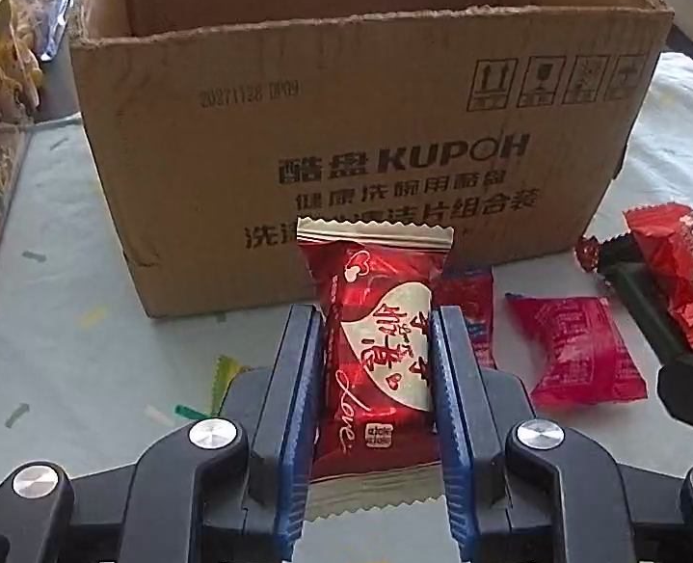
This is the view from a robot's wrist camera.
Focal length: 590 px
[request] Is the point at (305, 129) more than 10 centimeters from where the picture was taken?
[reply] yep
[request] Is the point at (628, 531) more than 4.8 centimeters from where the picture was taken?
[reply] yep
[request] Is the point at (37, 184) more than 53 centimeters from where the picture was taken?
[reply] nope
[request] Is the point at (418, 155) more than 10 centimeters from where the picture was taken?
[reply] yep
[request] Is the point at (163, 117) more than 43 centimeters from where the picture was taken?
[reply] nope
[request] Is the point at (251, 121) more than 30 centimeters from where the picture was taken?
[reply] nope
